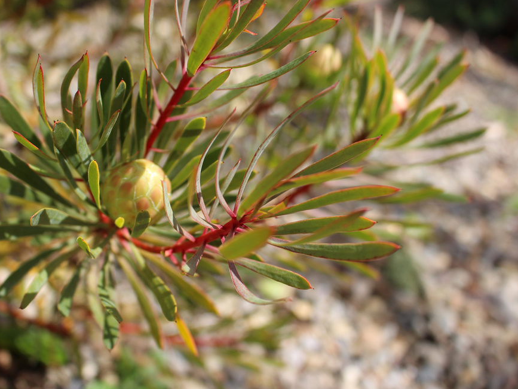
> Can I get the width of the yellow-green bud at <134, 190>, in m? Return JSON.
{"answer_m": 0.028}
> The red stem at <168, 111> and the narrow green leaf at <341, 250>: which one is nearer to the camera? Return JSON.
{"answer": "narrow green leaf"}
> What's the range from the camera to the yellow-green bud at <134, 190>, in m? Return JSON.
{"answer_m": 0.224}
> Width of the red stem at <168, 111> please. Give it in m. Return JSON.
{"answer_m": 0.003}
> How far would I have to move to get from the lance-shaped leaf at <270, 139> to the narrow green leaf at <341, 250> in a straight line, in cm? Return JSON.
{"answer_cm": 4.8}
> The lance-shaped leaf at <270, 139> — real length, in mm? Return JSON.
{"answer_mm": 59}
